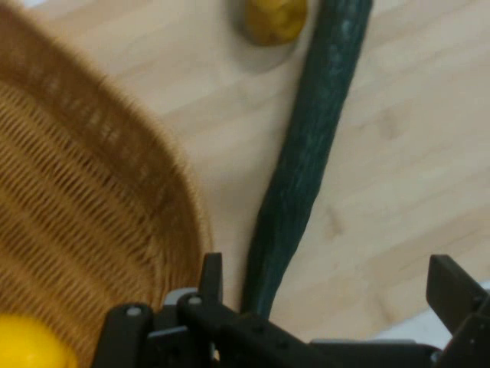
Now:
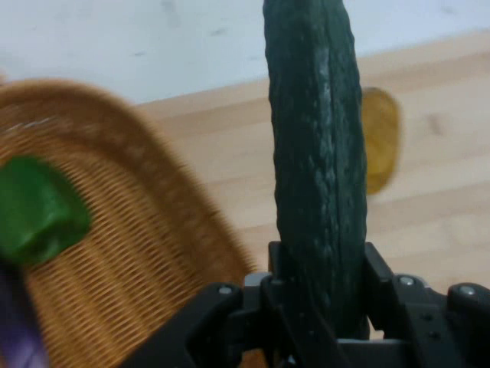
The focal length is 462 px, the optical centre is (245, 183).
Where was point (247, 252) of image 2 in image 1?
[148, 122]
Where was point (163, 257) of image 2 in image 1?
[71, 173]
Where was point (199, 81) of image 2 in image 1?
out of view
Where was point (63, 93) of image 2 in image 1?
out of view
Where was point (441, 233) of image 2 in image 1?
[368, 75]
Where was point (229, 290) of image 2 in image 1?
on the gripper
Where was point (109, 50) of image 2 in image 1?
out of view
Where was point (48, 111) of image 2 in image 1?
out of view
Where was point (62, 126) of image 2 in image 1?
out of view
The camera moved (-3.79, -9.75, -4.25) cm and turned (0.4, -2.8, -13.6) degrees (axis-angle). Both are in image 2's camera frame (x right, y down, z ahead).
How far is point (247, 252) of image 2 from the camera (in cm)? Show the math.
Match in image 1: (148, 122)
Lens distortion: small
Without the rotation = (148, 122) rotated by (-0.4, 2.8, 13.6) degrees = (188, 107)
Disparity in y = 107 − 252 = -145 px
Pixels from centre = 107 − 183 = -76 px
Depth = (focal length × move down − pixels from centre × move ahead) / disparity = (462 × (-9.75) − (-76) × (-4.25)) / (-145) = (-4504.5 − 323) / (-145) = -4827.5 / (-145) = 33.3 cm
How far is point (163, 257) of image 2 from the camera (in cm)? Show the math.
Match in image 1: (71, 173)
Lens distortion: small
Without the rotation = (71, 173) rotated by (-0.4, 2.8, 13.6) degrees = (103, 139)
Disparity in y = 139 − 257 = -118 px
Pixels from centre = 139 − 183 = -44 px
Depth = (focal length × move down − pixels from centre × move ahead) / disparity = (462 × (-9.75) − (-44) × (-4.25)) / (-118) = (-4504.5 − 187) / (-118) = -4691.5 / (-118) = 39.8 cm
